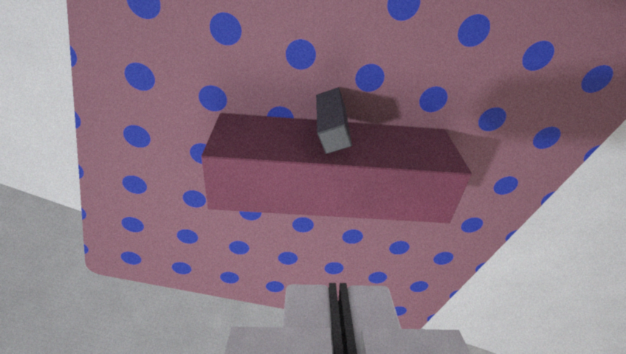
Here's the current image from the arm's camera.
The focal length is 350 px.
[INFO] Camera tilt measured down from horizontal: 53°
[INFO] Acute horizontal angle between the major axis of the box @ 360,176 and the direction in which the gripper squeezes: 3°
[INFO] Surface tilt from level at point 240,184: 0°
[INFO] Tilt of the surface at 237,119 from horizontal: 90°
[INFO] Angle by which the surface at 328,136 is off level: 1°
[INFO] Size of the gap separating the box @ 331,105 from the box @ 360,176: 5 millimeters
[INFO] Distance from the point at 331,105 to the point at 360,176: 49 millimeters
